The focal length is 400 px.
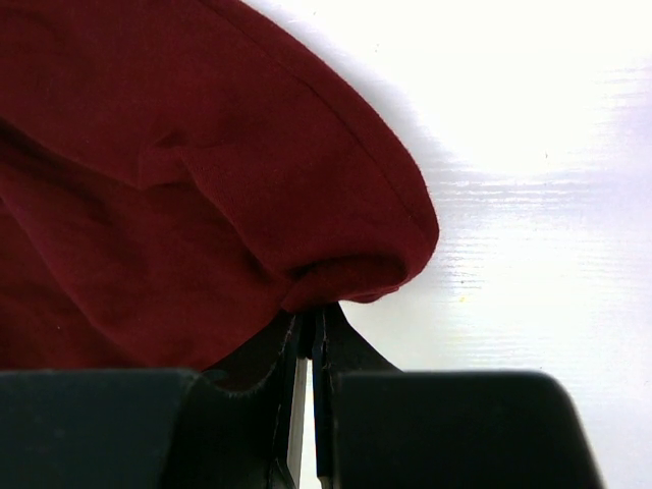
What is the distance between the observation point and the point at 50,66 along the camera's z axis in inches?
6.22

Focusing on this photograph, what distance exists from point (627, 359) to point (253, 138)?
187 millimetres

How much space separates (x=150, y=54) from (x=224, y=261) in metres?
0.083

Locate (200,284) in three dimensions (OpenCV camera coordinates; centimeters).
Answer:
(-5.4, 1.6, 17.1)

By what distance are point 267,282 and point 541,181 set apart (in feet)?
0.386

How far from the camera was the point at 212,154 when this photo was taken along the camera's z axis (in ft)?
0.493

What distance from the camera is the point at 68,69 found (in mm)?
157

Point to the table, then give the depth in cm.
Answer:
[408,331], 18.8 cm

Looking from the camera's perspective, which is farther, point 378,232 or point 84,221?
point 84,221

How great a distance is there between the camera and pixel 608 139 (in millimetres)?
153

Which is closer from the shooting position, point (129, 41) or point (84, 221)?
point (129, 41)

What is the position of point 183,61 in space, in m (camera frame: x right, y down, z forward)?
(-0.053, -0.069, 0.148)

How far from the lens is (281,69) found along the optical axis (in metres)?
0.144

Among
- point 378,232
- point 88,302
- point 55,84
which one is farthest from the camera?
point 88,302

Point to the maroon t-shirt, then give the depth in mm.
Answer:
(205, 183), 149 mm

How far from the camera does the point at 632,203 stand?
6.25 inches

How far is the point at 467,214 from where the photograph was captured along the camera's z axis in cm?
16.9

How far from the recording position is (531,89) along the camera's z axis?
152 mm

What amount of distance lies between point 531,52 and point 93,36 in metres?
0.165
